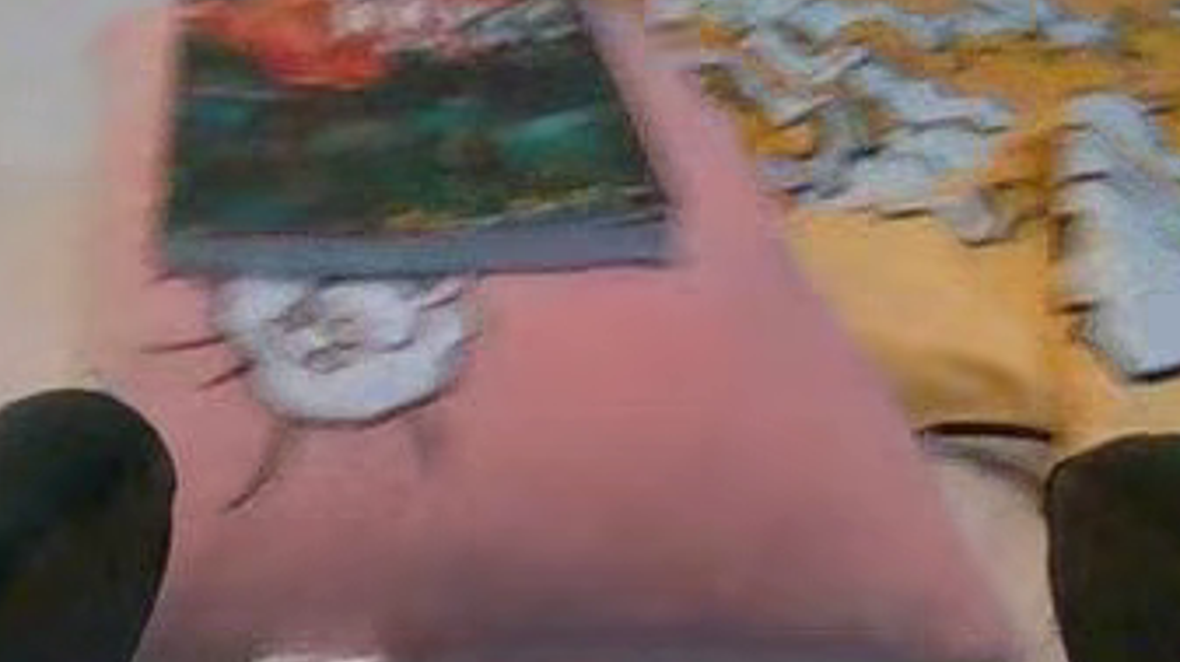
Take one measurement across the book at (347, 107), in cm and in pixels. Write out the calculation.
True span ~ 13.6 cm
Endpoints: (174, 116), (618, 93)
Span in pixels = sqrt((618 - 174)**2 + (116 - 93)**2) = 445 px
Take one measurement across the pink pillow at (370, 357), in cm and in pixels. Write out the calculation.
True span ~ 20.5 cm
Endpoints: (106, 365), (848, 344)
Span in pixels = sqrt((848 - 106)**2 + (365 - 344)**2) = 742 px
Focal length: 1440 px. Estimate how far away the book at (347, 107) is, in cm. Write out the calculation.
Depth = focal length * true span / span in pixels = 1440 * 13.6 / 445 = 44.0 cm
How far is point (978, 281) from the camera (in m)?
0.575
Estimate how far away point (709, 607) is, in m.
0.347
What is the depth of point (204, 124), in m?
0.424
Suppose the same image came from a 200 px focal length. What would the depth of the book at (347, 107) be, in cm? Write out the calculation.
Depth = focal length * true span / span in pixels = 200 * 13.6 / 445 = 6.1 cm
